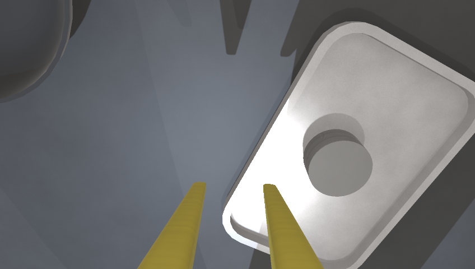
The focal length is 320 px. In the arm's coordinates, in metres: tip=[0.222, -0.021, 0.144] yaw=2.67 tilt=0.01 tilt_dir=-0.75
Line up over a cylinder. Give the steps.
Cylinder: at (337, 163)
Spot straight below the gripper: (237, 116)
Gap right in the picture ≈ 0.080 m
Gap up in the picture ≈ -0.027 m
Picture right, in the arm's axes = (cos(yaw), sin(yaw)) = (cos(2.67), sin(2.67)) = (-0.891, 0.454)
Picture up, in the arm's axes = (-sin(yaw), cos(yaw)) = (-0.454, -0.891)
Move = gap right * picture right + gap up * picture up = 0.080 * (-0.891, 0.454) + (-0.027) * (-0.454, -0.891) = (-0.059, 0.060) m
Goal = tip + move = (0.222, -0.021) + (-0.059, 0.060) = (0.163, 0.039) m
Distance to move = sqrt((-0.059)^2 + 0.060^2) = 0.084 m
Lined up to begin with (within 0.02 m)? 0.084 >= 0.02, so no
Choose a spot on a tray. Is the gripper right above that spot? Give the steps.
Tray: at (382, 114)
Spot straight below the gripper: (237, 116)
Gap right in the picture ≈ 0.118 m
Gap up in the picture ≈ 0.008 m
Picture right, in the arm's axes = (cos(yaw), sin(yaw)) = (cos(2.67), sin(2.67)) = (-0.891, 0.454)
Picture up, in the arm's axes = (-sin(yaw), cos(yaw)) = (-0.454, -0.891)
Move = gap right * picture right + gap up * picture up = 0.118 * (-0.891, 0.454) + 0.008 * (-0.454, -0.891) = (-0.109, 0.046) m
Goal = tip + move = (0.222, -0.021) + (-0.109, 0.046) = (0.113, 0.025) m
Distance to move = sqrt((-0.109)^2 + 0.046^2) = 0.118 m
Lined up (within 0.02 m)? 0.118 >= 0.02, so no
